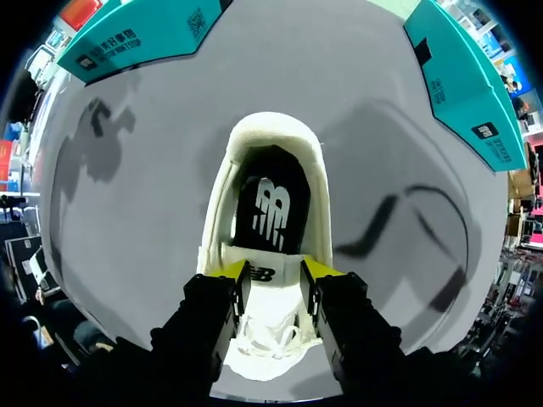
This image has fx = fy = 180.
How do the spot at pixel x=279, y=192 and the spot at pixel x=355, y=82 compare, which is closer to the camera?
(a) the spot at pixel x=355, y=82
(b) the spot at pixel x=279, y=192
(b) the spot at pixel x=279, y=192
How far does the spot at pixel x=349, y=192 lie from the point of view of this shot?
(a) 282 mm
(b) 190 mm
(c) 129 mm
(b) 190 mm
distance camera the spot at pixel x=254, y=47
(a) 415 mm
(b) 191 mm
(b) 191 mm
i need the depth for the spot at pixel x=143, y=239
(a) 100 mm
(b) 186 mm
(b) 186 mm
